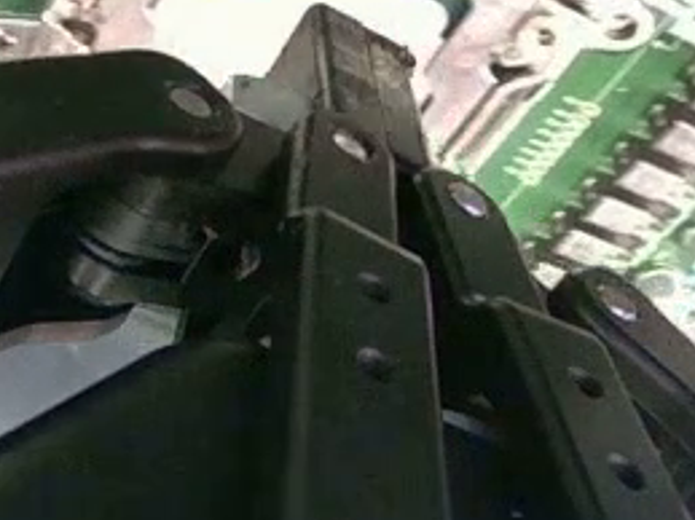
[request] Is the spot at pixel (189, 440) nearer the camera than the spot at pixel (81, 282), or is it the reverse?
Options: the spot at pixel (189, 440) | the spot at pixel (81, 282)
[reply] the spot at pixel (189, 440)
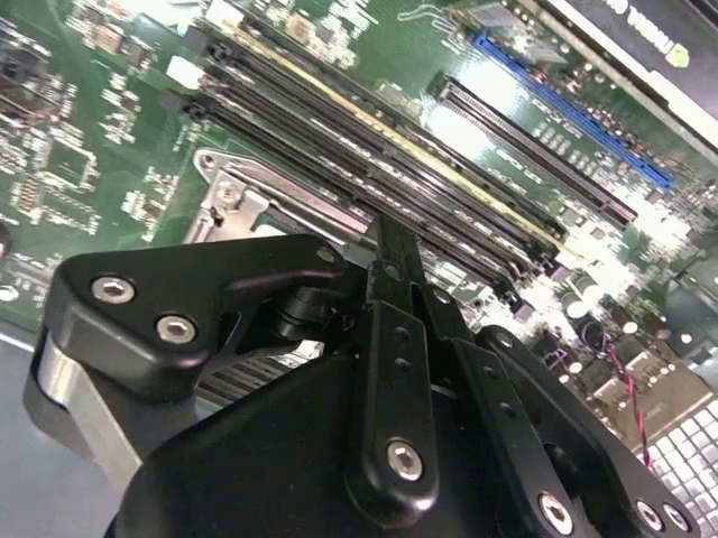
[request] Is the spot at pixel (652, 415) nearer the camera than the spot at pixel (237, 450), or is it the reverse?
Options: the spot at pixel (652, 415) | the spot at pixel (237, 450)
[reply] the spot at pixel (237, 450)
